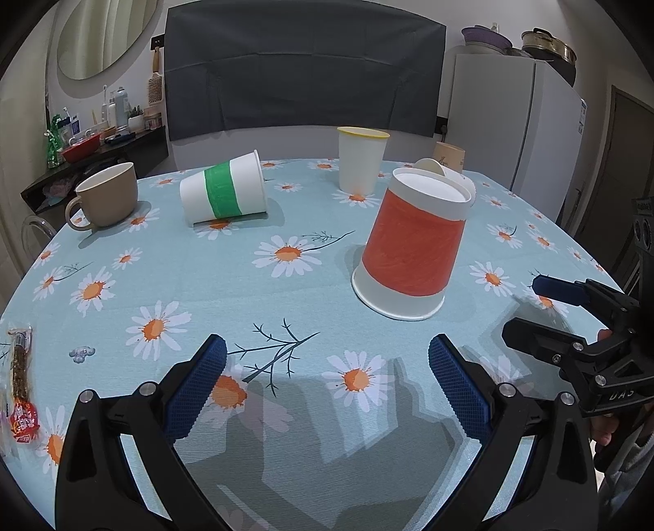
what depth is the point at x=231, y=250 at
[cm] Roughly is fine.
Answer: 22 centimetres
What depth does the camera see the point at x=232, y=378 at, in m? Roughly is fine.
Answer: 0.13 metres
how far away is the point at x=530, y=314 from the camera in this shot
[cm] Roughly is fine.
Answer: 18 centimetres
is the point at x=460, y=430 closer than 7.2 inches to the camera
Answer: yes
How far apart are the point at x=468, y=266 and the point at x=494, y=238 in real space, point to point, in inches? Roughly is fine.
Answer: 4 inches
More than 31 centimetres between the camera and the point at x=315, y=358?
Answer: no
